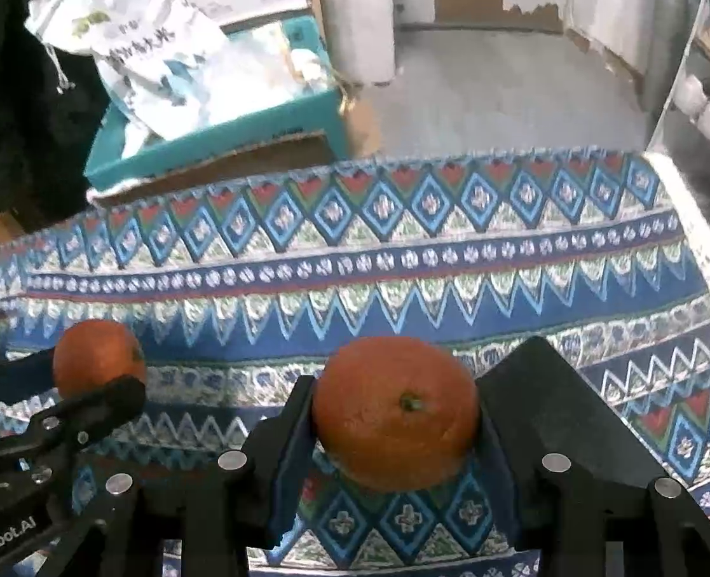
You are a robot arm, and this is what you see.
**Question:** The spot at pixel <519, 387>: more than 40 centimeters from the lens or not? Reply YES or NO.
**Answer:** NO.

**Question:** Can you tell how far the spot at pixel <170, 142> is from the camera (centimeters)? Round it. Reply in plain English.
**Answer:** The range from the camera to the spot at pixel <170, 142> is 41 centimeters.

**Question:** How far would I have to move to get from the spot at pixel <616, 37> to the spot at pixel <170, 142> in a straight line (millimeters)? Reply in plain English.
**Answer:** The 3D distance between the spot at pixel <616, 37> and the spot at pixel <170, 142> comes to 1560 millimeters.

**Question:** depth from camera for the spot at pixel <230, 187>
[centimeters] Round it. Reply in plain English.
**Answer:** The spot at pixel <230, 187> is at a depth of 30 centimeters.

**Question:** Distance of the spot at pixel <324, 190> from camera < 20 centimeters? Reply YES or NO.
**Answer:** NO.

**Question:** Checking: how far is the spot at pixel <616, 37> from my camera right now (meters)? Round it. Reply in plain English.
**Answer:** The z-distance from the camera to the spot at pixel <616, 37> is 1.02 meters.

